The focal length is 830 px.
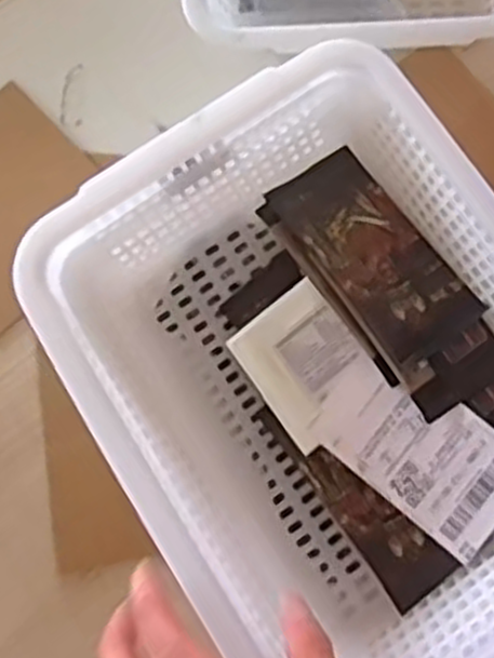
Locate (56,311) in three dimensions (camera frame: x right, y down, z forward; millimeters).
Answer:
(-110, -12, 505)

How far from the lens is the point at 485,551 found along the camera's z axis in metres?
0.54

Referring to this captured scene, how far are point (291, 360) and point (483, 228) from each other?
15.5 centimetres

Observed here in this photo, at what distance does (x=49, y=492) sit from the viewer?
661 mm

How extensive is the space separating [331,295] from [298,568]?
0.18 m

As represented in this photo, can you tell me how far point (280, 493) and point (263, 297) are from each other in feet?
0.43

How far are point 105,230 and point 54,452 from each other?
0.690 feet

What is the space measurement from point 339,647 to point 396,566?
5.8 centimetres

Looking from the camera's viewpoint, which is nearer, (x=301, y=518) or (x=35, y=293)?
(x=35, y=293)

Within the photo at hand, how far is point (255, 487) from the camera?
57.6 cm

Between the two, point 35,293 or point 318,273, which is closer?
point 35,293

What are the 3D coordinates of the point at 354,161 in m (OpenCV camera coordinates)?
(0.075, -0.118, 0.575)

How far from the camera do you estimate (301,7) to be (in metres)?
0.62

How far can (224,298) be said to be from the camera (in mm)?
593

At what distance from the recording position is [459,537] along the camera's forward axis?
538mm

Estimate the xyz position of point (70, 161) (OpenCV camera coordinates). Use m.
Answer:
(-0.140, -0.134, 0.667)

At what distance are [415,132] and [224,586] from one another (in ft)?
0.93

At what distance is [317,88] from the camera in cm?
52.0

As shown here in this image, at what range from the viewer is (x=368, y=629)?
0.55 m

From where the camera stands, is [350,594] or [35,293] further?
[350,594]

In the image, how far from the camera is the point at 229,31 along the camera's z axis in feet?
1.84
